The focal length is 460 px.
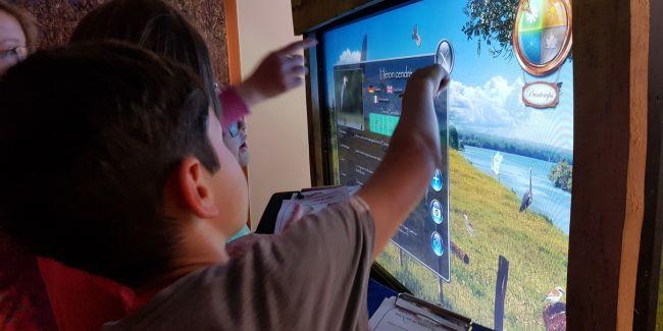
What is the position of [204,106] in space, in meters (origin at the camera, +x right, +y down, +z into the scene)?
(-0.14, -0.06, 0.50)

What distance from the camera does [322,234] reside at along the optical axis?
466 mm

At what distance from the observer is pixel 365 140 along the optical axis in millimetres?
1144

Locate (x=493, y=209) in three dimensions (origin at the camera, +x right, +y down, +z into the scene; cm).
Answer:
(26, 7, 73)

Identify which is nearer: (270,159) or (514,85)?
(514,85)

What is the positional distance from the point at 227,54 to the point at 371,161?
1570 millimetres

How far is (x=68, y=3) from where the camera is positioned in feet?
5.71

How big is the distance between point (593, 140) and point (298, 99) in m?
2.33

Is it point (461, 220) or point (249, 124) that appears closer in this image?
point (461, 220)

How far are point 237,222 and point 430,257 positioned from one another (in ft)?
1.65

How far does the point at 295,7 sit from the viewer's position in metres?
1.38

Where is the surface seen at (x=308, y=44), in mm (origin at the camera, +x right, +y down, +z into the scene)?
(-42, -221, 834)

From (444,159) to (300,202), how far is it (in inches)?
19.2

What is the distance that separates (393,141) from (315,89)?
0.83m

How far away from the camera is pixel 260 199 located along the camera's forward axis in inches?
107

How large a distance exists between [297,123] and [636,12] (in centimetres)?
238

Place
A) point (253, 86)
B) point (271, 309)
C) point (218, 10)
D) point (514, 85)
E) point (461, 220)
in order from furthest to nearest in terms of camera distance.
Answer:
point (218, 10) → point (253, 86) → point (461, 220) → point (514, 85) → point (271, 309)

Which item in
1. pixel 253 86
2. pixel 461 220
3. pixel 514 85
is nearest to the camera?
pixel 514 85

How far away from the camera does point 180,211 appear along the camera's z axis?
1.55ft

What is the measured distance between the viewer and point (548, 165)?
0.60m

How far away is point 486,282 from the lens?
30.3 inches

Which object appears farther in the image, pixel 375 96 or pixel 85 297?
pixel 375 96

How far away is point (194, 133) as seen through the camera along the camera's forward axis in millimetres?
477
